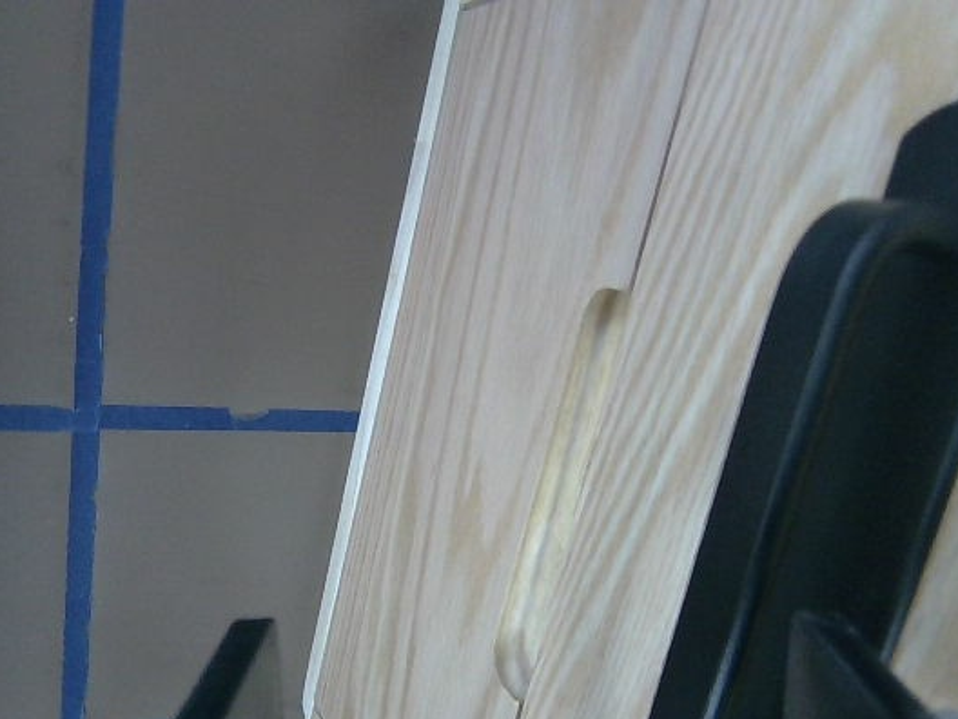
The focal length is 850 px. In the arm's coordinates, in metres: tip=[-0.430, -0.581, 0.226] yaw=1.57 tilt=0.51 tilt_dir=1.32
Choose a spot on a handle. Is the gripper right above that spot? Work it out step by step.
Handle: at (899, 289)
Spot straight below the gripper: (250, 379)
Error right in the picture ≈ 0.050 m
Error up in the picture ≈ 0.065 m
Picture right, in the arm's axes = (cos(yaw), sin(yaw)) = (cos(1.57), sin(1.57)) = (0.001, 1.000)
Picture up, in the arm's axes = (-sin(yaw), cos(yaw)) = (-1.000, 0.001)
Move = error right × picture right + error up × picture up = 0.050 × (0.001, 1.000) + 0.065 × (-1.000, 0.001) = (-0.065, 0.050) m
New position = tip + move = (-0.430, -0.581) + (-0.065, 0.050) = (-0.495, -0.531) m
Distance to move = √((-0.065)² + 0.050²) = 0.082 m
Lined up (within 0.02 m)? 0.082 ≥ 0.02, so no
